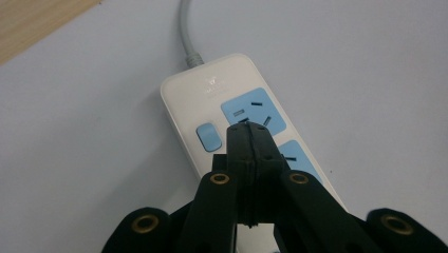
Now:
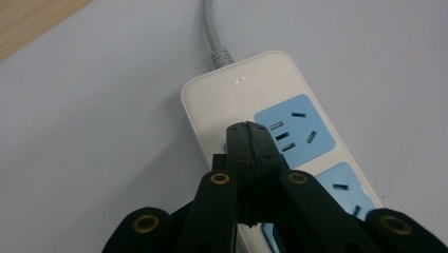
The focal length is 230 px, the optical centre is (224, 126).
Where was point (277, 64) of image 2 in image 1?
[239, 64]
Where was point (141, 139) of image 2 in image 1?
[127, 131]
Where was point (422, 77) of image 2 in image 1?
[361, 73]
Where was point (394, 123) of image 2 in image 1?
[340, 111]
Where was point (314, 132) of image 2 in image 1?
[269, 117]
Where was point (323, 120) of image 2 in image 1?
[277, 108]
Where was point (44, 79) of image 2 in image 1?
[38, 82]
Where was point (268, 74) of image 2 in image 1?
[232, 72]
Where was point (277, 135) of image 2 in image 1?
[239, 120]
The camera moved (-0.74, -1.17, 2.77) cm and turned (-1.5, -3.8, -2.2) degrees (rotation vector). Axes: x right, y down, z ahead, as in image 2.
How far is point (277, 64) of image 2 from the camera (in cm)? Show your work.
In image 1: (239, 64)
Lens distortion: small
With the camera's turn undone = (239, 64) rotated by (1.5, 3.8, 2.2) degrees = (257, 58)
Disparity in x = 257 - 277 = -20 px
Pixels from centre = 257 - 224 = 33 px
Depth = (focal length · move right - pixels from centre · move ahead) / disparity = (230 · (-0.74) - 33 · 2.77) / (-20) = (-170.2 - 91.41) / (-20) = -261.61 / (-20) = 13.1 cm
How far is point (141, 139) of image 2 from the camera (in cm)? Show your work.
In image 1: (127, 131)
Lens distortion: small
With the camera's turn undone = (127, 131) rotated by (1.5, 3.8, 2.2) degrees = (145, 122)
Disparity in y = 122 - 139 = -17 px
Pixels from centre = 122 - 126 = -4 px
Depth = (focal length · move down - pixels from centre · move ahead) / disparity = (230 · (-1.17) - (-4) · 2.77) / (-17) = (-269.1 - (-11.08)) / (-17) = -258.02 / (-17) = 15.2 cm
